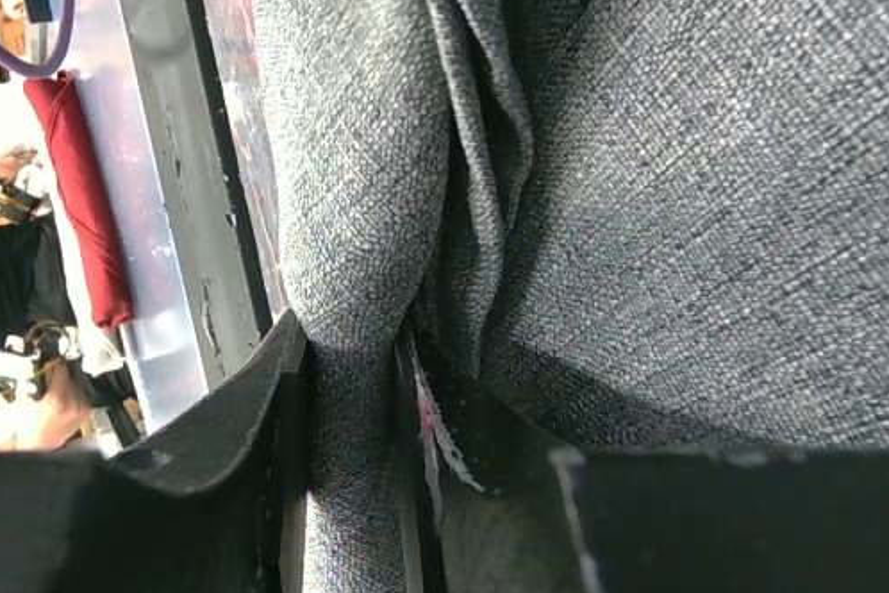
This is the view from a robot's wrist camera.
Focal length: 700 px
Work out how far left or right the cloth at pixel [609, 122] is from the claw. To be in line with the cloth at pixel [609, 122], the fingertips should slide 0.036 m right.
